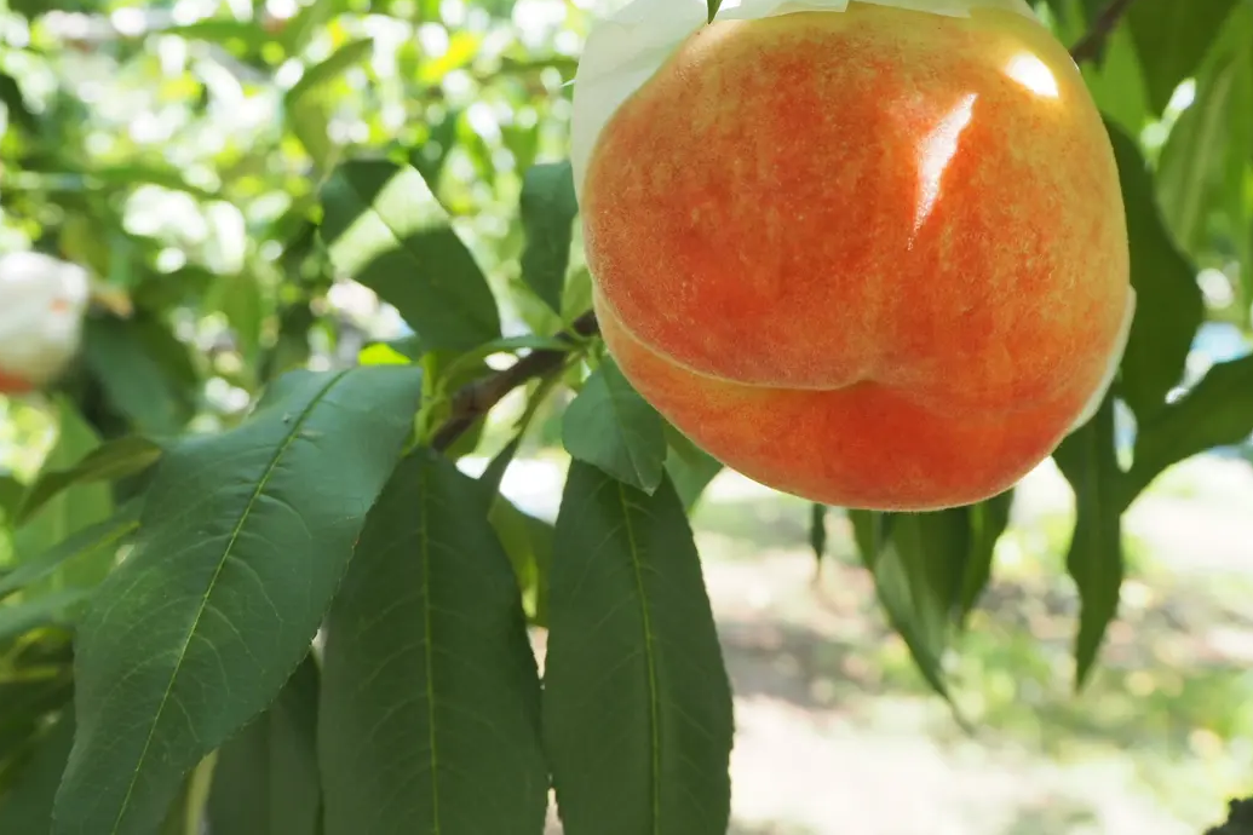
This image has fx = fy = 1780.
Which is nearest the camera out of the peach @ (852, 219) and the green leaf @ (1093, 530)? the peach
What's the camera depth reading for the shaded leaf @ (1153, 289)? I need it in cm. 33.3 cm
